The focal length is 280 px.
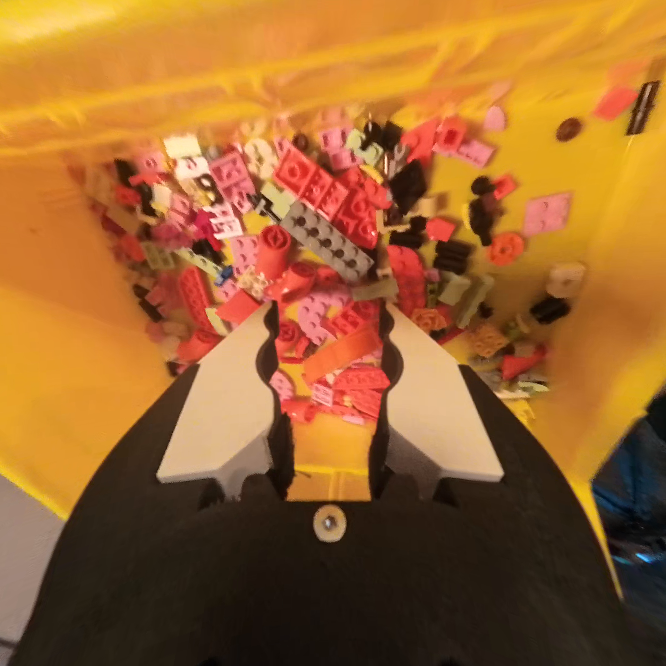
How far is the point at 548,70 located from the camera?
0.078 meters

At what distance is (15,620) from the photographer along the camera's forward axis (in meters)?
1.534

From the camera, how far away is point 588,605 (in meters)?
0.044

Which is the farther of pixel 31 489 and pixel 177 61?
pixel 31 489

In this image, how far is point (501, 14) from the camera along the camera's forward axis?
0.157ft

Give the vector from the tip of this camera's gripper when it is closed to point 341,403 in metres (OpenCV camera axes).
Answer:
(0.006, 0.068, 0.056)

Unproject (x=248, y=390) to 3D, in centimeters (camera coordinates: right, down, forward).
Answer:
(-2.5, 1.7, 8.3)

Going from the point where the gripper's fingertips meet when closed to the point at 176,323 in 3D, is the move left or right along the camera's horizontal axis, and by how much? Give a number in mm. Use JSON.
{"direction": "left", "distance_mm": 109}

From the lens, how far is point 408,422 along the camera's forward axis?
73 millimetres

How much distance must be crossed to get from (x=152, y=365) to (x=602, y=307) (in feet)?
0.878

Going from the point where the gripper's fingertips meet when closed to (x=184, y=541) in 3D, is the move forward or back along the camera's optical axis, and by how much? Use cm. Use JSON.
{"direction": "back", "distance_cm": 10.4}

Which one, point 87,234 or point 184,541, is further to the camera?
point 87,234

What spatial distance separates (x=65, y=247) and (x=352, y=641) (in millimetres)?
198

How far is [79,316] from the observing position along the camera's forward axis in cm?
15.3

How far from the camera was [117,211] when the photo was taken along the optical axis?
0.150 metres

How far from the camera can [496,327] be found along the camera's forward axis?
0.548 ft

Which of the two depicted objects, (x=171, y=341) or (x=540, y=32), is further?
(x=171, y=341)

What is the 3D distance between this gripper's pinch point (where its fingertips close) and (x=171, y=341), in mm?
126

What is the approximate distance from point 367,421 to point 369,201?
149 millimetres

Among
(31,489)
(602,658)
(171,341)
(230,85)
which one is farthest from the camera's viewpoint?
(171,341)

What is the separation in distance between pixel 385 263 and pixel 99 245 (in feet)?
0.539

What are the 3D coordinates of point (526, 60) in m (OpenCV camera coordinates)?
(0.047, -0.066, 0.068)

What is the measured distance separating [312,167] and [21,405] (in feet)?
0.568

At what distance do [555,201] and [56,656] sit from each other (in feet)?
0.634

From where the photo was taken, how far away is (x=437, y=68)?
0.217 feet

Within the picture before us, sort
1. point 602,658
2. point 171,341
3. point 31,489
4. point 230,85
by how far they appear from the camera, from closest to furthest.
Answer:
point 602,658
point 230,85
point 31,489
point 171,341

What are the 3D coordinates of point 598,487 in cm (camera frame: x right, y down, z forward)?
(116.3, 67.7, 122.4)
